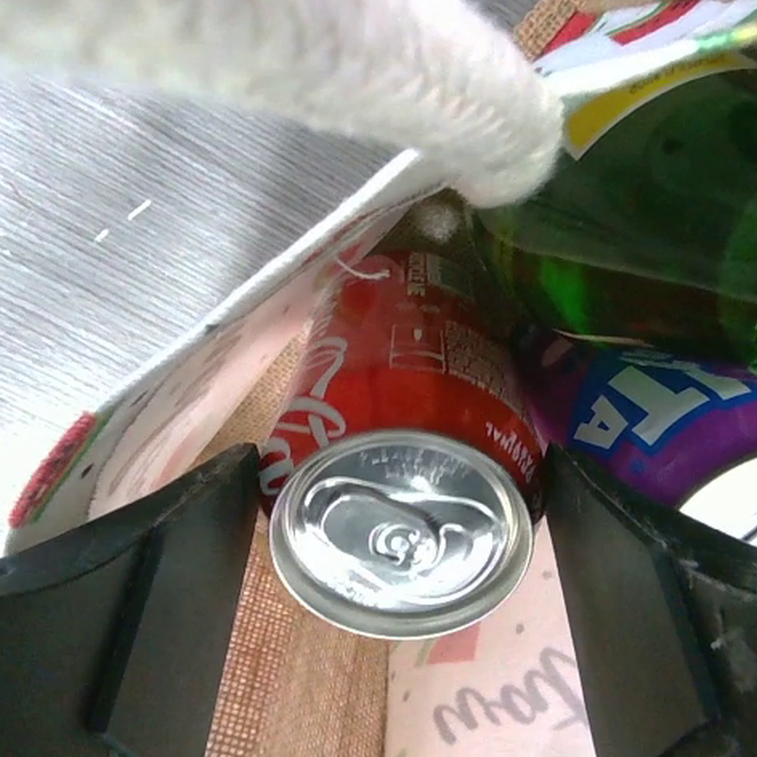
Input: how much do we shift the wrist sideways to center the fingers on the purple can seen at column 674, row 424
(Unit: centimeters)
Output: right 5.6
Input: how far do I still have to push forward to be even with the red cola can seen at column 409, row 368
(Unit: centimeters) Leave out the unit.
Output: 0.6
